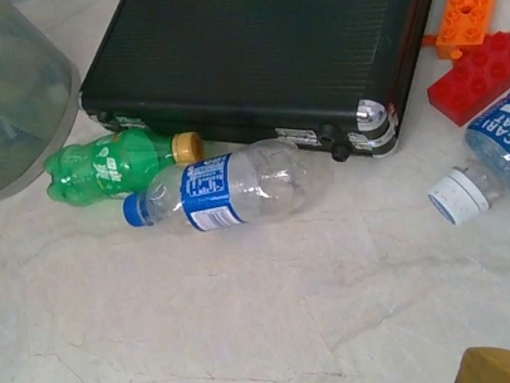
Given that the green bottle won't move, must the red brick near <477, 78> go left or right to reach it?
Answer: Left.
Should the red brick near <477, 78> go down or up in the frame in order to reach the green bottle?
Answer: Down.
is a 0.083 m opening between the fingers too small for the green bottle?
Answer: No.
